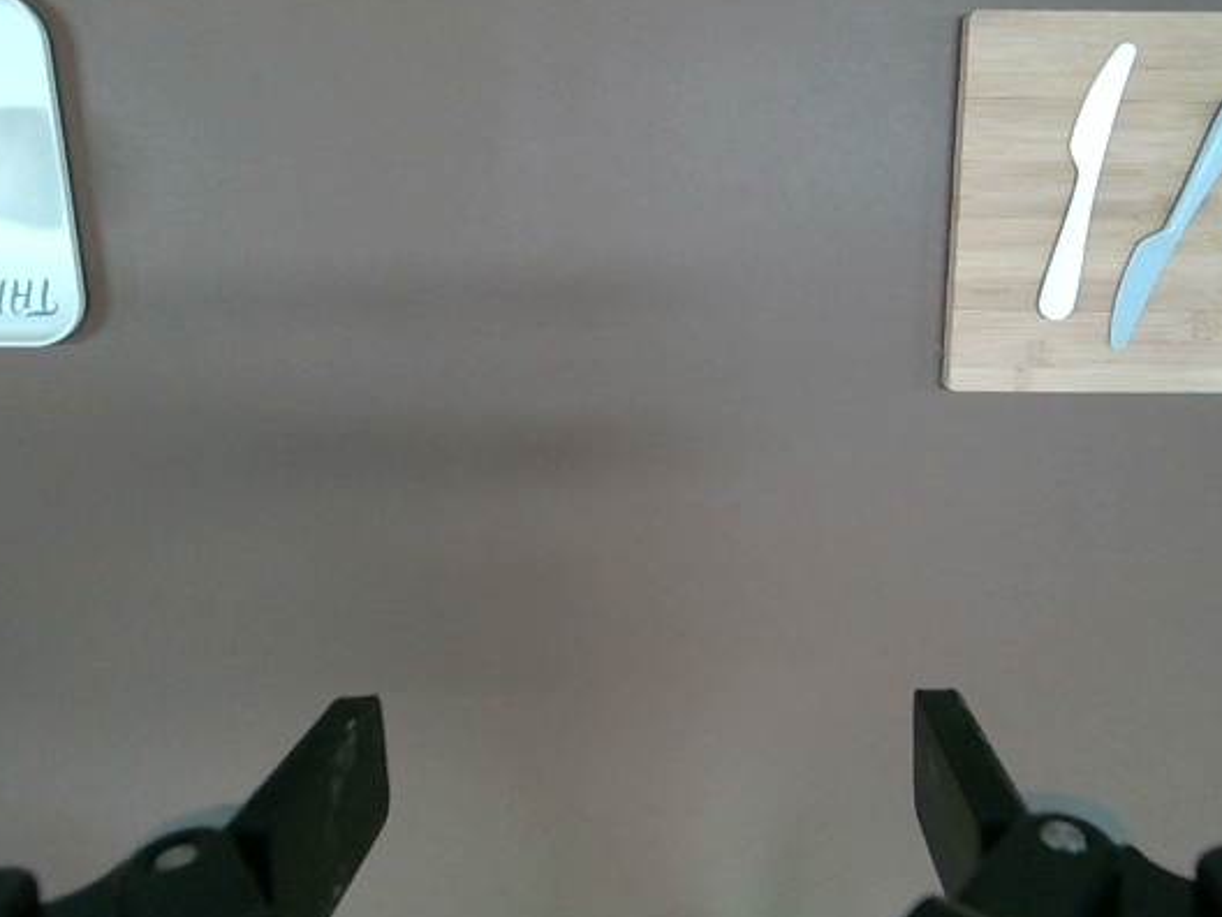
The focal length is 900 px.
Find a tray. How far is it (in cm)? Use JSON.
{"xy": [8, 172], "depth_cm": 56.3}
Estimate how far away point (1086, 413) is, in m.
0.61
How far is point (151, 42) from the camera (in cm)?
55.0
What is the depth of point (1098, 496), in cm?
61.9
